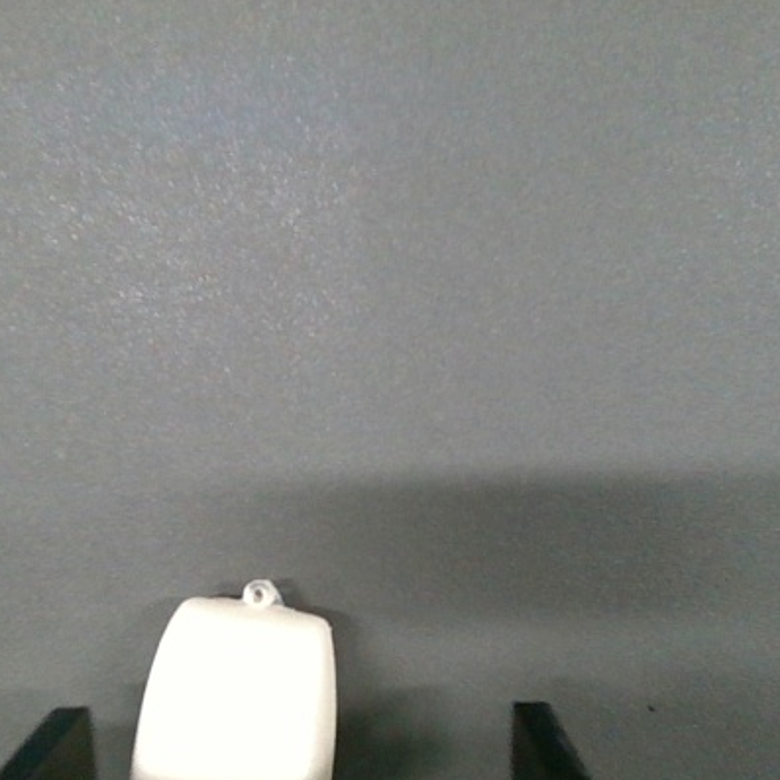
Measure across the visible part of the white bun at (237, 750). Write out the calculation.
Actual span ≈ 3.5 cm
Edges: (136, 738), (332, 763)
Span in the image = sqrt((332 - 136)^2 + (763 - 738)^2) = 198 px
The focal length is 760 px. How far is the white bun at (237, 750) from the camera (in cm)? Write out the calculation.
Distance from the camera = focal length * actual span / span in the image = 760 * 3.5 / 198 = 13.4 cm
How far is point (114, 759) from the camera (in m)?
0.169
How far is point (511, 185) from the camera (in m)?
0.155
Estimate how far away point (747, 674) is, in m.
0.165
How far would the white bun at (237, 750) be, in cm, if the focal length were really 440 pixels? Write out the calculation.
Distance from the camera = focal length * actual span / span in the image = 440 * 3.5 / 198 = 7.8 cm
